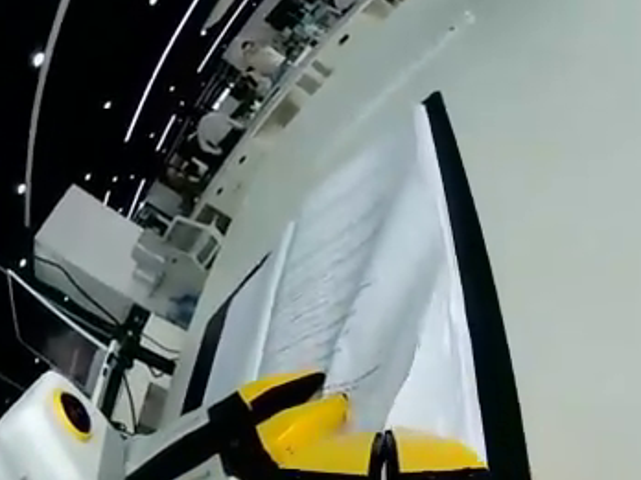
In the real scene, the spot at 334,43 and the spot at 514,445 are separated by 8.0 ft, point to point.
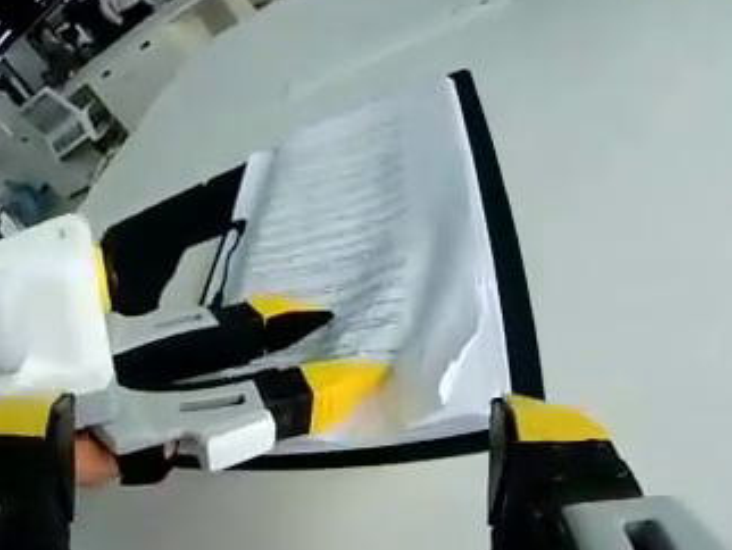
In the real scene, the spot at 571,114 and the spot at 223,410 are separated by 0.9 ft, point to point.
